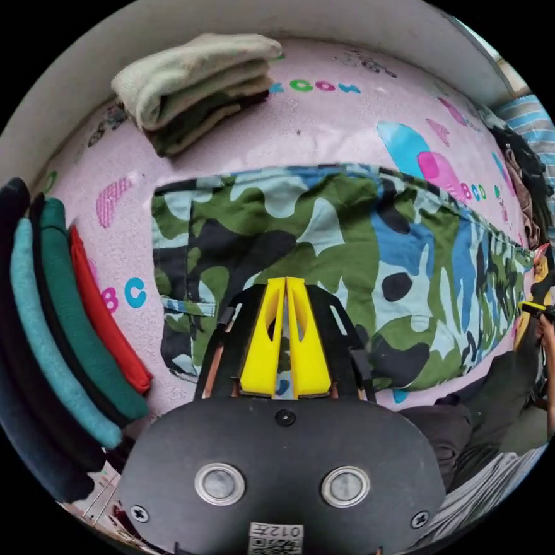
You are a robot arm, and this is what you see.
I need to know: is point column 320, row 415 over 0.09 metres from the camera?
no
